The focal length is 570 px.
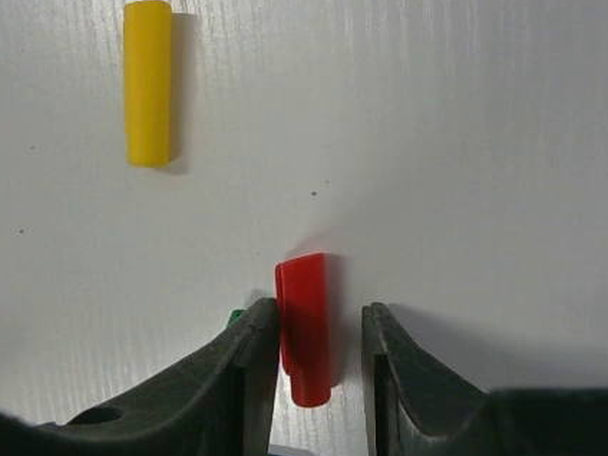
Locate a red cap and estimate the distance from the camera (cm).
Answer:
(304, 327), 14.5 cm

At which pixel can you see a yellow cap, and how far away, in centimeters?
(148, 81), 14.8 centimeters

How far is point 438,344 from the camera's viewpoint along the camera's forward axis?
5.74 inches

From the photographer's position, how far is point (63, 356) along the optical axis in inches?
7.12

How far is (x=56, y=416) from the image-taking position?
18.6cm

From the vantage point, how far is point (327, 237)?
0.15 m

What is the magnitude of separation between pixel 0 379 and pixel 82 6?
0.397ft

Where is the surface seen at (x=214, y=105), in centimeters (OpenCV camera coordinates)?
(-2.3, -3.2, 15.2)

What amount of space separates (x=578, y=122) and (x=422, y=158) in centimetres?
3.7

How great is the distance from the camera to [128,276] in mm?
169

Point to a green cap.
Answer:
(234, 317)

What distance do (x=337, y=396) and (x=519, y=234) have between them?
0.219ft

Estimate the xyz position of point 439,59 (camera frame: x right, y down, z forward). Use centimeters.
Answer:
(3.2, -4.0, 13.4)

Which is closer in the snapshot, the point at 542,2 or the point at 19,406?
the point at 542,2

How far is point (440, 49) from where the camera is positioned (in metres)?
0.13

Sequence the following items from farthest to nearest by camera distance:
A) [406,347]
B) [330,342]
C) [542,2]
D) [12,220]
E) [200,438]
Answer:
[12,220] > [330,342] > [542,2] > [406,347] > [200,438]

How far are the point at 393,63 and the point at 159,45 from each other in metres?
0.06

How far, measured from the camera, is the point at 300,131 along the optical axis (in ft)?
0.48

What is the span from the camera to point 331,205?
148 millimetres

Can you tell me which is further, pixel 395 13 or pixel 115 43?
pixel 115 43
